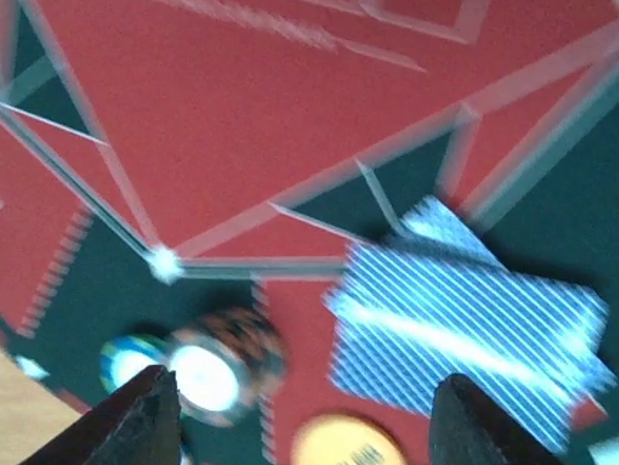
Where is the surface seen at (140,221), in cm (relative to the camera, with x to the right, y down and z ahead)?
(-7.5, -0.5, 24.7)

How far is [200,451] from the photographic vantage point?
268 mm

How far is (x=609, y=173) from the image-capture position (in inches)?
7.14

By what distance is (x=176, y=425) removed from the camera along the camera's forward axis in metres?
0.10

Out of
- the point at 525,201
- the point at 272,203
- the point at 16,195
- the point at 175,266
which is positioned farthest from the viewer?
the point at 16,195

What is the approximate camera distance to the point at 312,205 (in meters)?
0.22

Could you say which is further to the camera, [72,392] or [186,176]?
[72,392]

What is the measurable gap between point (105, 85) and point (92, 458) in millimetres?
204

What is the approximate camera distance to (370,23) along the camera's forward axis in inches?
7.62

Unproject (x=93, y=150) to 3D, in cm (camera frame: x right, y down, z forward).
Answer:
(-9.6, -3.6, 24.6)

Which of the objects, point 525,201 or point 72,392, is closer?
point 525,201

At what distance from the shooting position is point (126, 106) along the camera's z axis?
23.5 centimetres

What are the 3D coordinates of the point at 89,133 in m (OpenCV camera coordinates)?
(-0.098, -0.044, 0.245)

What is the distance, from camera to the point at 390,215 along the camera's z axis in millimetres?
209

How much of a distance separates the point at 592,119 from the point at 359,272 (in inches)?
3.76

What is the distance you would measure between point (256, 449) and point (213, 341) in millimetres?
67

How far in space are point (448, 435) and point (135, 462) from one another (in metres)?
0.05

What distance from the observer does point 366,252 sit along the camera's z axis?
0.21 meters

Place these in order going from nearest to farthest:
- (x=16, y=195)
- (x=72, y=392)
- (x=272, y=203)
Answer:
(x=272, y=203)
(x=16, y=195)
(x=72, y=392)

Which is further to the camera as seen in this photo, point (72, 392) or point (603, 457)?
point (72, 392)

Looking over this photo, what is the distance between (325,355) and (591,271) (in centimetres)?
10.6

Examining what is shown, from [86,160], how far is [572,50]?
200 millimetres

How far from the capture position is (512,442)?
70 millimetres
